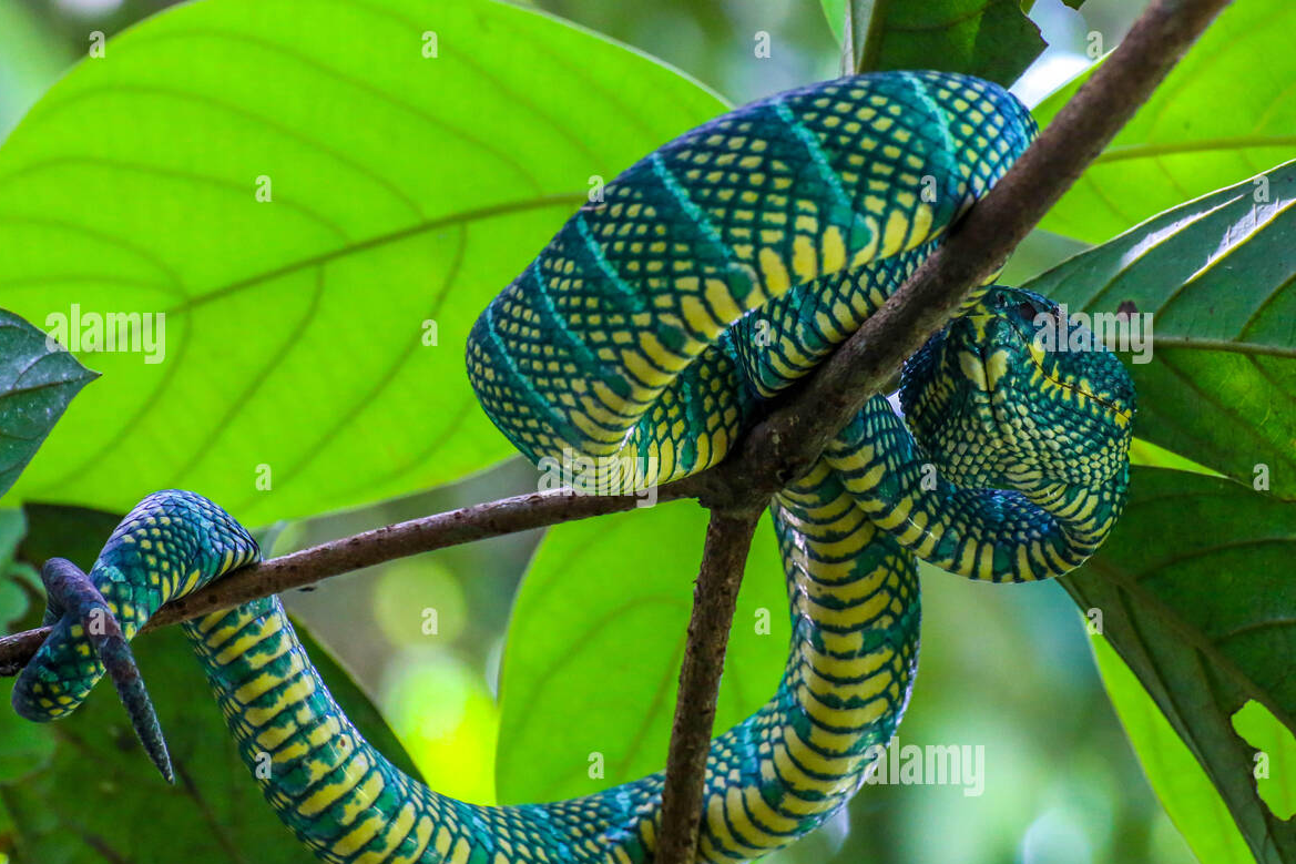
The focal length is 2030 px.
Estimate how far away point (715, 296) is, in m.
0.326
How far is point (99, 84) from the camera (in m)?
0.440
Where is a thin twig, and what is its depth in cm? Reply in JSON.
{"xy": [696, 729], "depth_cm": 39.1}
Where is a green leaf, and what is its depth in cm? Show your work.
Position in the image: (624, 653)
Opposite edges: (509, 801), (762, 521)
Span in the image = sqrt((762 - 509)^2 + (801 - 521)^2) = 377 px
True span ≈ 9.3 cm
Distance = focal length * true span / span in the image = 2030 * 9.3 / 377 = 50.1 cm
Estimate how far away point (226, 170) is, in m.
0.446
